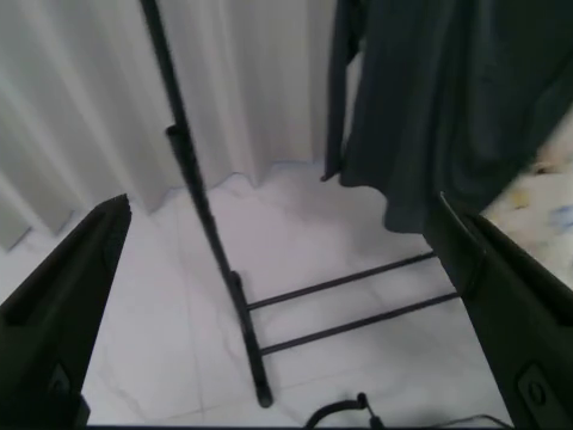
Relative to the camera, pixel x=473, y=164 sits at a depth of 71 centimetres.
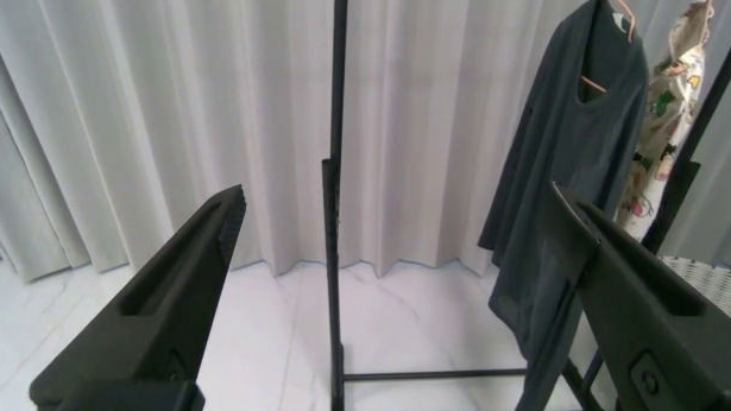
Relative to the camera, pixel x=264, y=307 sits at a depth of 141 centimetres.
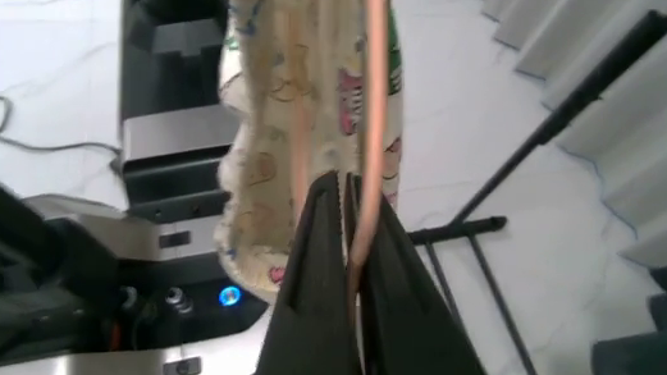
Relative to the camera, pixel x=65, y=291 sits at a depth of 23 centimetres.
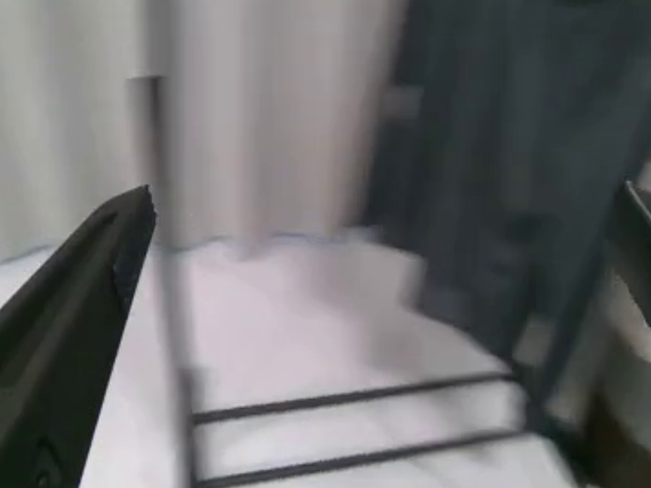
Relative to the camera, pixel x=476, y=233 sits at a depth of 88 centimetres.
